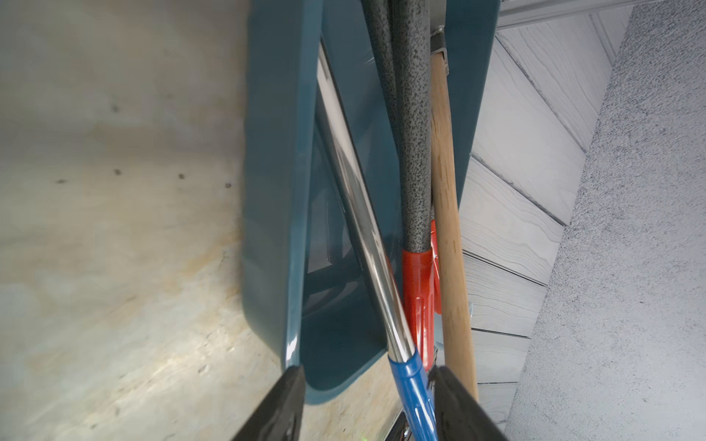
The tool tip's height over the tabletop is 10.1 centimeters.
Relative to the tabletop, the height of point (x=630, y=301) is 32.1 centimeters.
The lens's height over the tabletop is 14.1 centimeters.
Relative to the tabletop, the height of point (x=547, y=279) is 19.7 centimeters.
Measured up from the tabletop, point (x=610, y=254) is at 27.4 centimeters.
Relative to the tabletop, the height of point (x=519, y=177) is 10.4 centimeters.
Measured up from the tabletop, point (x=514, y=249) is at 12.7 centimeters.
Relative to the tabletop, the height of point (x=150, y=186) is 0.0 centimeters.
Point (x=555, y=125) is 13.9 centimeters above the tabletop.
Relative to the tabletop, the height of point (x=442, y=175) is 7.6 centimeters.
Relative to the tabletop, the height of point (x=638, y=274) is 31.6 centimeters.
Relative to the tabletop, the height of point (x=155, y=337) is 0.0 centimeters.
